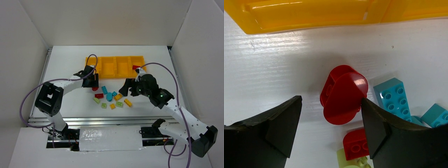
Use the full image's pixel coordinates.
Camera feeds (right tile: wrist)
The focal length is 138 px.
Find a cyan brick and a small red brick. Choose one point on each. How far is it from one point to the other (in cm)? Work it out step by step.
Cyan brick: pixel (392, 98), depth ≈ 16.8 cm
Small red brick: pixel (356, 144), depth ≈ 18.1 cm
Offset across the image ≈ 7.5 cm
Depth offset = 18.1 - 16.8 = 1.3 cm
Total distance = √(offset across the image² + depth offset²) = √(7.5² + 1.3²) = 7.6 cm
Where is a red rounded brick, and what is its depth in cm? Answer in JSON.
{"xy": [343, 92], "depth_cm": 13.6}
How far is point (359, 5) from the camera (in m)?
0.11
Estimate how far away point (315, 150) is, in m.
0.20
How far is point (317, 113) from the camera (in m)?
0.18
